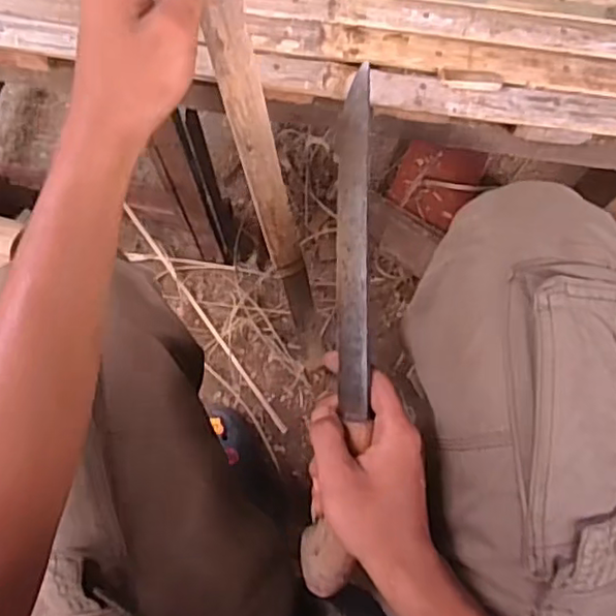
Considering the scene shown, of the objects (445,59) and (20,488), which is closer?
(20,488)

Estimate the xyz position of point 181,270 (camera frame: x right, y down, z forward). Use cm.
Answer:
(-17.4, -5.2, 90.6)

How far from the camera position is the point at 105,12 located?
333 mm

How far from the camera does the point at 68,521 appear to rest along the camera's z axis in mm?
427

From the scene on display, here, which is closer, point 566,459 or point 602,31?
point 566,459

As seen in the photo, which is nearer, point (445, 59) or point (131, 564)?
point (131, 564)

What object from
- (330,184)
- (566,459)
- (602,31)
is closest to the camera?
(566,459)

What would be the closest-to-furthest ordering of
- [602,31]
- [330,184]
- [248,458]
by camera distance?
[602,31] < [248,458] < [330,184]

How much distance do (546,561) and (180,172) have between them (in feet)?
1.571

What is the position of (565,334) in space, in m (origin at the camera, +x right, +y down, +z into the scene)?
(0.149, 0.015, 0.379)

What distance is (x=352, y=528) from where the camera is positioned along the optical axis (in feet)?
1.336

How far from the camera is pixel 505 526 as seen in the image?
404 mm

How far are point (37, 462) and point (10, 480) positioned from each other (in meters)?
0.016

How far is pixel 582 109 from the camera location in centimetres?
47.6

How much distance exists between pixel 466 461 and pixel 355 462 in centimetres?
7.0

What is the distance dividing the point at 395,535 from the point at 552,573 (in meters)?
0.096

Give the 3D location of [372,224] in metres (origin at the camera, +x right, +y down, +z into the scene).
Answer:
(0.087, -0.113, 0.889)

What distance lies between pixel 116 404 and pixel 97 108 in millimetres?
193

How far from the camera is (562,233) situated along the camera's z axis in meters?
0.396

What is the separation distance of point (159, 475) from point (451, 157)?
63.4cm

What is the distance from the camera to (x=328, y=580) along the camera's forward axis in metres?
0.456

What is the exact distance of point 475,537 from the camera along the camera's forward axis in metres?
0.419

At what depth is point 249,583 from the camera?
47.3 centimetres
